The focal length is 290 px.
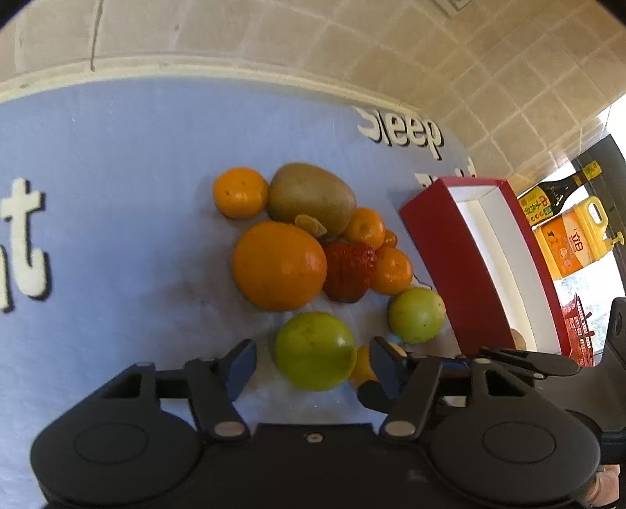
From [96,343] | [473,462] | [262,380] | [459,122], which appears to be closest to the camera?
[473,462]

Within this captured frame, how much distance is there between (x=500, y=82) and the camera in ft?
1.09

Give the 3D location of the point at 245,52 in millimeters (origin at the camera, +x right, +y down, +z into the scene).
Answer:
(-71, -225, 232)

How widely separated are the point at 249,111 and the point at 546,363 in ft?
1.08

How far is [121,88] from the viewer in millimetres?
172

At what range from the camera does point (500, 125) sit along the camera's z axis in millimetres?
361

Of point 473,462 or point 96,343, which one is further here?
point 96,343

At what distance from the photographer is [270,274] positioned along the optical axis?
0.16 meters

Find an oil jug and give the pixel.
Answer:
[571,239]

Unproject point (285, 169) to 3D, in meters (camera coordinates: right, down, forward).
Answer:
(-0.020, -0.073, 0.200)

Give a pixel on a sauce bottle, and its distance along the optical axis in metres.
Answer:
[556,192], 0.483 metres

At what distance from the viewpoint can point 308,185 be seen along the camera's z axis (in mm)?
196

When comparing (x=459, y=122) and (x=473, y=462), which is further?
(x=459, y=122)

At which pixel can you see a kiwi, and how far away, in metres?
(311, 196), 0.197 metres

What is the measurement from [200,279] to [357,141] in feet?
0.83

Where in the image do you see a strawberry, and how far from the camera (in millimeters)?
(348, 270), 203 millimeters

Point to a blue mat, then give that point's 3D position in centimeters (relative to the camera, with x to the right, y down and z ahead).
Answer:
(117, 165), at (-13.8, -7.4, 16.1)

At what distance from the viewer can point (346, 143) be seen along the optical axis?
31.0 centimetres

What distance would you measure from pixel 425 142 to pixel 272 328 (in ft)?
1.24

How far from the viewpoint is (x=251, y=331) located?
0.18m

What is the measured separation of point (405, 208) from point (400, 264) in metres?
0.10

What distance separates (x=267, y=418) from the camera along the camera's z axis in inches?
6.26
